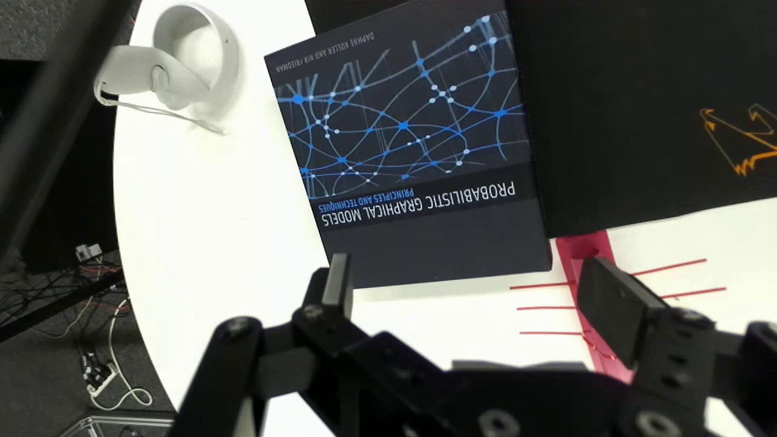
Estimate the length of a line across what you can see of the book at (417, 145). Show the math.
True size ≈ 21.6 cm
Endpoints: (295, 168), (526, 126)
Apparent size = sqrt((526 - 295)^2 + (168 - 126)^2) = 235 px
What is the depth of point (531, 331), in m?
0.44
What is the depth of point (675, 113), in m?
0.33
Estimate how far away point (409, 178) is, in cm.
36.8
